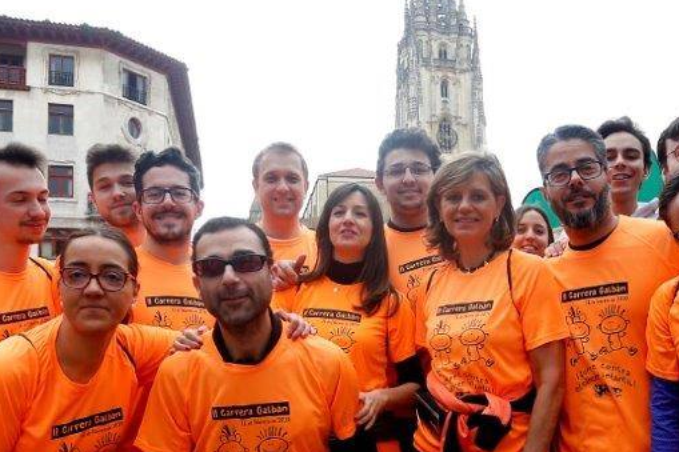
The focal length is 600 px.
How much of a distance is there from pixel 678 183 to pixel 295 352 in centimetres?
167

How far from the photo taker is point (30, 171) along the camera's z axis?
10.6 ft

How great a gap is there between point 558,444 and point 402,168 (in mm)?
1887

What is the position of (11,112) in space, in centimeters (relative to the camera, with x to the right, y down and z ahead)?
(-1509, -498, 3179)

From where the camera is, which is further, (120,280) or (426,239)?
(426,239)

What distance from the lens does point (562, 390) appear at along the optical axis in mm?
2359

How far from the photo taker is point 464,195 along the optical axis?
270 cm

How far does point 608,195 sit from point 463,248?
2.29 ft

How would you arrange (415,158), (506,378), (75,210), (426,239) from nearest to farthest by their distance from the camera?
(506,378), (426,239), (415,158), (75,210)

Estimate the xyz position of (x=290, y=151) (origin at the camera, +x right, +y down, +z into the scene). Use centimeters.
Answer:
(-29, -45, 403)

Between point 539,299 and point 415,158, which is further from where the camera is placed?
point 415,158

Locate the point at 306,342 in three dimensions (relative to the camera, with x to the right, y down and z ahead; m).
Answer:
(-0.14, 0.52, 2.65)

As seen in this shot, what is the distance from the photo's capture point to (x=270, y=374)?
251 centimetres

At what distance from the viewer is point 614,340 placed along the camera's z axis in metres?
2.40

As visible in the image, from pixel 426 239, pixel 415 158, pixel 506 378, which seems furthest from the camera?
pixel 415 158

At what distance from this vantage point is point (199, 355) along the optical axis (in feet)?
8.44

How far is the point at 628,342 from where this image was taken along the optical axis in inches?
93.8

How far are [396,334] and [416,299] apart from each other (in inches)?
8.2

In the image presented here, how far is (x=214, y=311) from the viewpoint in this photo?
2.55 metres

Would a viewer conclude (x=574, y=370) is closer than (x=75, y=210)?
Yes

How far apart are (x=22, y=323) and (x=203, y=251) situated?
1059mm

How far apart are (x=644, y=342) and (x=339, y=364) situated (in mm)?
1314

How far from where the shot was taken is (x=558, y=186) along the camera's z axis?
8.72 feet
